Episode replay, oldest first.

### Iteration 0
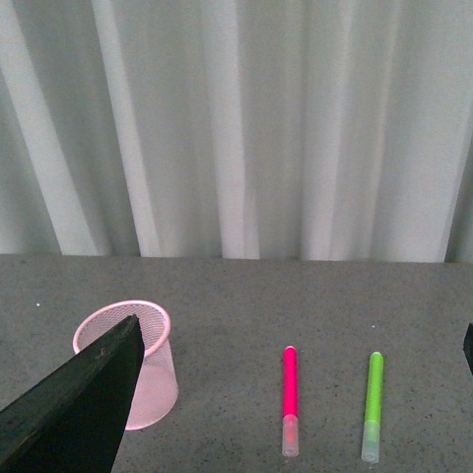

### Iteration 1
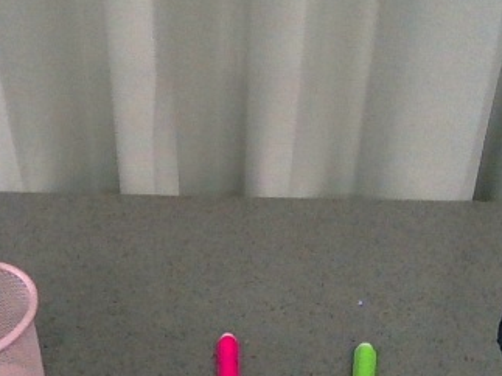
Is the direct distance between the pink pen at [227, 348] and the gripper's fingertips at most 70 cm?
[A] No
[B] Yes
[B]
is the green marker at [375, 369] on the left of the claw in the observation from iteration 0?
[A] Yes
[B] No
[B]
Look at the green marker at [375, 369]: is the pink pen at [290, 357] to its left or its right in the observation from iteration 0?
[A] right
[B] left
[B]
